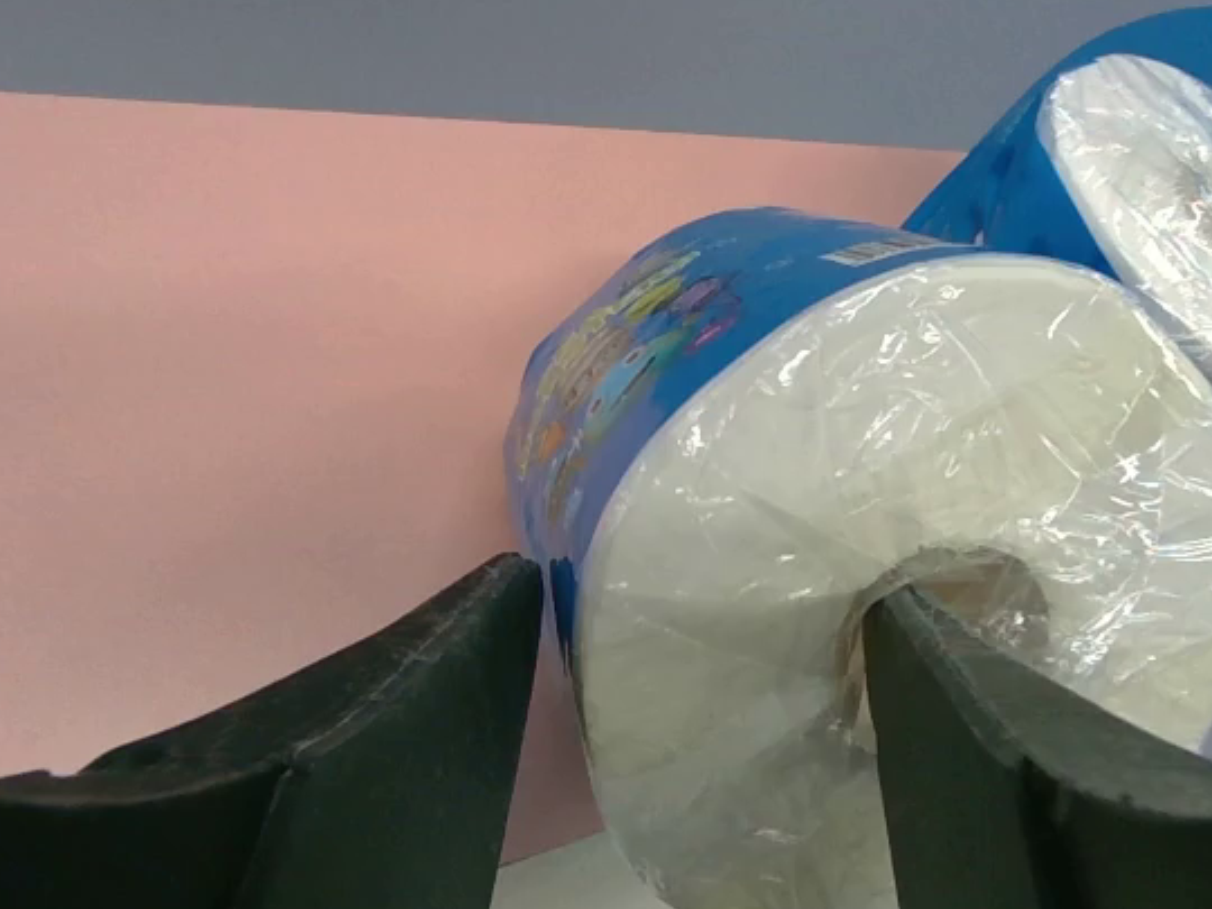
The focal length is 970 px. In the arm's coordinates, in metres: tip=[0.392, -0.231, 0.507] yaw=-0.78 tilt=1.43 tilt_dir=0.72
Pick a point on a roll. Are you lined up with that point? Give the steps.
Roll: at (851, 407)
Where the gripper would land if it went straight down: (697, 580)
Error right in the image ≈ 0.001 m
Error up in the image ≈ 0.008 m
Image right, in the arm's axes = (cos(yaw), sin(yaw)) = (cos(-0.78), sin(-0.78)) = (0.711, -0.703)
Image up, in the arm's axes = (-sin(yaw), cos(yaw)) = (0.703, 0.711)
Move = error right × image right + error up × image up = 0.001 × (0.711, -0.703) + 0.008 × (0.703, 0.711) = (0.006, 0.005) m
Goal = tip + move = (0.392, -0.231) + (0.006, 0.005) = (0.398, -0.226) m
Distance to move = √(0.006² + 0.005²) = 0.008 m
Lined up (within 0.02 m)? 0.008 < 0.02, so yes
